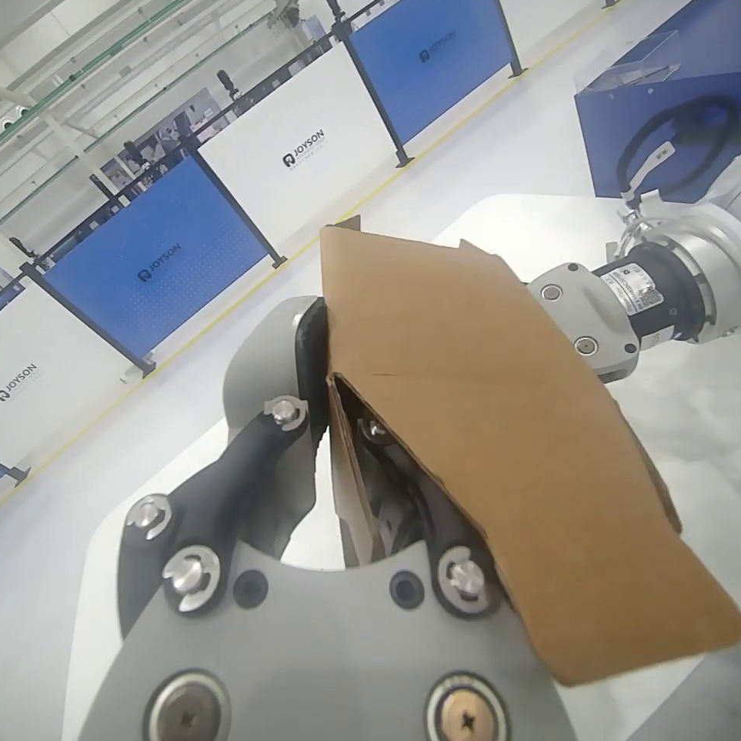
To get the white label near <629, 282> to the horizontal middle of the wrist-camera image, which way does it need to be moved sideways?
left
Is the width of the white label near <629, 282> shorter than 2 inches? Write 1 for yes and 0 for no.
1
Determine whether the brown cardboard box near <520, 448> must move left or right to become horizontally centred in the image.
left
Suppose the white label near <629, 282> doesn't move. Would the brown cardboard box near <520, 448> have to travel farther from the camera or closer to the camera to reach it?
farther
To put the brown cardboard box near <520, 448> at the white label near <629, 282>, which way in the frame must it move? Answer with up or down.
up
